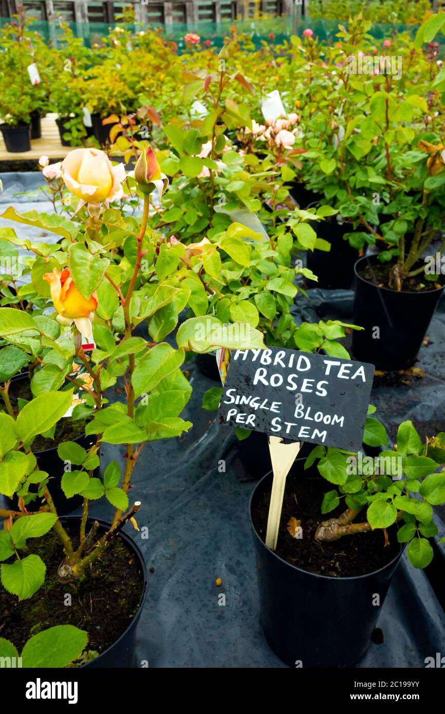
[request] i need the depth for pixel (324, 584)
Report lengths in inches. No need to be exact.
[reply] 33 inches.
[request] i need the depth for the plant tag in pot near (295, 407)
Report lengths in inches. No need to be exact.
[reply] 32 inches.
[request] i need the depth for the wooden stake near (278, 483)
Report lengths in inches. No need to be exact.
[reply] 34 inches.
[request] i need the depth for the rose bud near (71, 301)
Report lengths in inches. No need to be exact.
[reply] 25 inches.
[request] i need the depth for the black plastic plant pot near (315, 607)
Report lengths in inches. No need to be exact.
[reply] 35 inches.
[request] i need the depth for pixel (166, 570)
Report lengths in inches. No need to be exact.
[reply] 43 inches.
